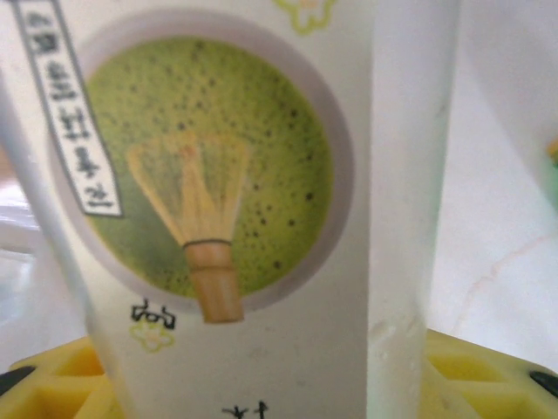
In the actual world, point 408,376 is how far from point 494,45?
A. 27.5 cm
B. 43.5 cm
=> B
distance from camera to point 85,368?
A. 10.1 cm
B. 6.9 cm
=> B
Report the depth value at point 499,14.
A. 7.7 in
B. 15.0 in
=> B
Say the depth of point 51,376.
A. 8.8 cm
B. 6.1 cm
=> B
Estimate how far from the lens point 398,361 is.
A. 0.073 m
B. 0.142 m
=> A
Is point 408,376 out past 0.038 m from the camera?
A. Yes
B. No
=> A
